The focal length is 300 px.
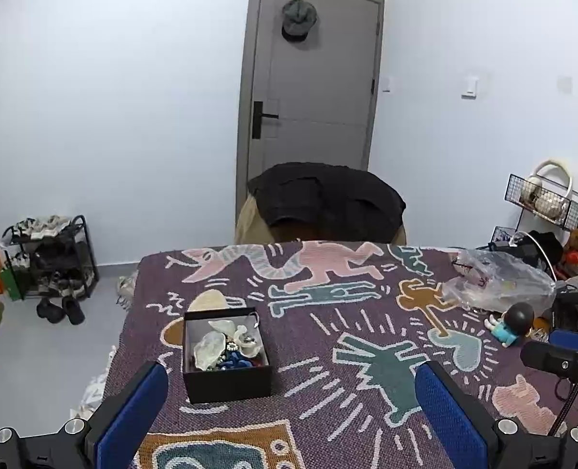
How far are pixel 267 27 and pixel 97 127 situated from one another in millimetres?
1151

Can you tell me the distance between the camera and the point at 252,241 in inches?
32.88

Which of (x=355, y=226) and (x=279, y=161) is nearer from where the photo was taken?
(x=355, y=226)

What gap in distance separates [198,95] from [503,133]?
155.0 centimetres

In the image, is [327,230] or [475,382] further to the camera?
[327,230]

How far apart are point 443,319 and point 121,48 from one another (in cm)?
196.4

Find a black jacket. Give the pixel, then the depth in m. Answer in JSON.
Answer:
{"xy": [325, 203], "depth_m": 0.879}

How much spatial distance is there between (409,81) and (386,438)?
1726mm

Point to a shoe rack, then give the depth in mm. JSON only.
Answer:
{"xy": [47, 259], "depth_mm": 1398}

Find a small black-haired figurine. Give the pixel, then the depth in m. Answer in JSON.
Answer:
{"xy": [510, 321], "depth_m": 0.412}

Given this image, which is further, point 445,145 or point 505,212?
point 445,145

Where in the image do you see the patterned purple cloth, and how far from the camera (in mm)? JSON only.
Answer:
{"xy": [334, 374], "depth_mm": 369}

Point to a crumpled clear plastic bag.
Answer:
(498, 282)

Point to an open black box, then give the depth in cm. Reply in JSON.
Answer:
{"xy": [228, 358], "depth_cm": 32.9}

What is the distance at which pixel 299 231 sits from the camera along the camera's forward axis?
85.4 centimetres

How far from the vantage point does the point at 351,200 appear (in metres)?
0.88

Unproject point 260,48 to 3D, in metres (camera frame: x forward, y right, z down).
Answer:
(1.504, -0.163, -1.111)

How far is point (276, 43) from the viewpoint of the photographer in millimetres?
1513

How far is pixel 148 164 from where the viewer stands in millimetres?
1619

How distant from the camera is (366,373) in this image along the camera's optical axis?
373 mm

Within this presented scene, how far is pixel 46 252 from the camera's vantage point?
4.614ft

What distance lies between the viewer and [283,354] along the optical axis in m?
0.40

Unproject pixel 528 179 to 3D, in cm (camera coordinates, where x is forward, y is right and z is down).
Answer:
(72.9, 77.9, -21.6)
